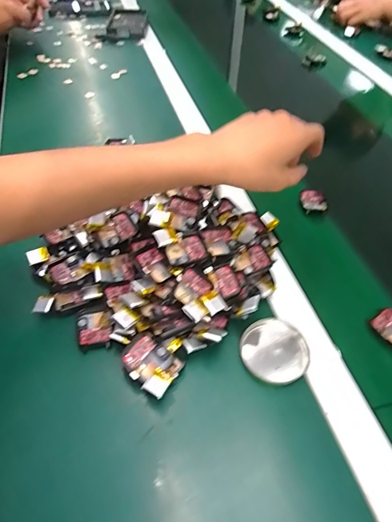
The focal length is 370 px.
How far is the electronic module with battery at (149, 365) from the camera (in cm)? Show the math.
Opposite edges: (128, 345), (171, 383)
True size ≈ 5.3 cm
Size in the image = sqrt((171 - 128)^2 + (383 - 345)^2) = 57 px
Distance = focal length * true size / size in the image = 370 * 5.3 / 57 = 34.4 cm
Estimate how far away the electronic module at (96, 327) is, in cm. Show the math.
Opposite edges: (94, 311), (94, 347)
True size ≈ 3.6 cm
Size in the image = 347 - 311 = 36 px
Distance = focal length * true size / size in the image = 370 * 3.6 / 36 = 37.0 cm
